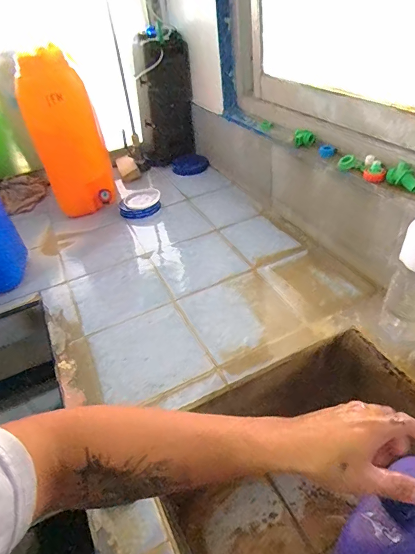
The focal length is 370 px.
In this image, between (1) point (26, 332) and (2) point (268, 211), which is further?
(2) point (268, 211)

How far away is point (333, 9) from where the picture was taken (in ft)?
2.95

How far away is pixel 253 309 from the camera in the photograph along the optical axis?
0.76 m

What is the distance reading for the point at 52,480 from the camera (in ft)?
1.02

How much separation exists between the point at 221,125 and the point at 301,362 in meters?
0.78

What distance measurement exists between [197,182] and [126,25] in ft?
1.59

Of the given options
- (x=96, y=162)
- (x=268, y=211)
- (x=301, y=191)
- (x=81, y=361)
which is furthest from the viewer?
(x=96, y=162)

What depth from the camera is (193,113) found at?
1.28m

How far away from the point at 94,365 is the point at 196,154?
33.43 inches

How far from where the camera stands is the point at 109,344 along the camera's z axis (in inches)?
28.76

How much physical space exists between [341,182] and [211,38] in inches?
25.67

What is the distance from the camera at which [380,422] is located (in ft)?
1.17

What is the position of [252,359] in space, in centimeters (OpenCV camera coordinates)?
(8.3, 15.0, 67.5)

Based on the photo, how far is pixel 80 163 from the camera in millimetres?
1181

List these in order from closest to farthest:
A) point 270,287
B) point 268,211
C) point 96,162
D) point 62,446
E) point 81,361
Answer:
point 62,446 → point 81,361 → point 270,287 → point 268,211 → point 96,162

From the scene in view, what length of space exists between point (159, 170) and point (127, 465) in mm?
1140

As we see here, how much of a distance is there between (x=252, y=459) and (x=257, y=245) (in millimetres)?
626

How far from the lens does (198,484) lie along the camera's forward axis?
346 millimetres

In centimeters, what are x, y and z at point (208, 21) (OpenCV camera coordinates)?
(0.2, -72.4, 105.2)

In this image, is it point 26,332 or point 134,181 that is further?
point 134,181

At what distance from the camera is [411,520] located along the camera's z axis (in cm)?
36.6

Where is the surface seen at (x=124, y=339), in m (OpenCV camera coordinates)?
(-0.165, 0.124, 0.736)
